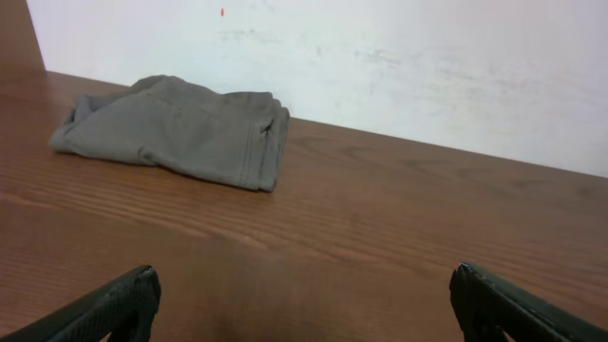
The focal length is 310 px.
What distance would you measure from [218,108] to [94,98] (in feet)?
0.562

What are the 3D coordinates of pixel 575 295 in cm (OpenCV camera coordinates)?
(29.6, 13.7, 33.7)

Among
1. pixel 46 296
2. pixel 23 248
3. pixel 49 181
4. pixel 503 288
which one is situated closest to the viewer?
pixel 503 288

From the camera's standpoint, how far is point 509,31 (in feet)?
1.643

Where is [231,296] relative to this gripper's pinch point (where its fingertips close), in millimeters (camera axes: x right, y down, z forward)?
(-65, 75, 173)

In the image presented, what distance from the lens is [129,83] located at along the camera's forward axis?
0.597 meters

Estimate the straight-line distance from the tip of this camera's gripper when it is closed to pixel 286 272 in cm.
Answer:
21.5

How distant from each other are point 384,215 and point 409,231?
0.037 meters

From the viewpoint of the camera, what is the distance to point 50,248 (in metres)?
0.277

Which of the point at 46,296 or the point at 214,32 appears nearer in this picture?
the point at 46,296

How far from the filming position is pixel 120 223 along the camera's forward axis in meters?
0.316

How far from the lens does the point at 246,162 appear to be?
403 mm

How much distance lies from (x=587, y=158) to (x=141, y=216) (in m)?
0.787

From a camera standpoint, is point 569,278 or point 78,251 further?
point 569,278

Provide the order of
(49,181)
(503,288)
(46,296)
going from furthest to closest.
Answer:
(49,181), (46,296), (503,288)

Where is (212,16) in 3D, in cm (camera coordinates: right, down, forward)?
(-16.1, -26.5, 52.3)

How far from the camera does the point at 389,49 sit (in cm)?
52.8

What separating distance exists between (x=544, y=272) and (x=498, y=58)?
35.6 cm

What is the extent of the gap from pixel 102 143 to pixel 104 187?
0.192 ft

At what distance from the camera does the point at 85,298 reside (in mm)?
69

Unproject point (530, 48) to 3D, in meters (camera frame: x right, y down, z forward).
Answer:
(0.375, -0.206, 0.512)

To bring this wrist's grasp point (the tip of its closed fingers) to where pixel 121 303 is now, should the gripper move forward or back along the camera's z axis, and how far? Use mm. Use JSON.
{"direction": "back", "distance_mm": 20}

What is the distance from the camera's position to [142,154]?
0.382m

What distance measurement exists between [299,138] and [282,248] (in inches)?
10.12

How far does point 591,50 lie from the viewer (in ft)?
1.663

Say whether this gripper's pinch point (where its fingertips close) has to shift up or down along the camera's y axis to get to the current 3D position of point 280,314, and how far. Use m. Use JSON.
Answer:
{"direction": "down", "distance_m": 0.088}

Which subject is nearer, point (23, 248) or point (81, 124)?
point (23, 248)
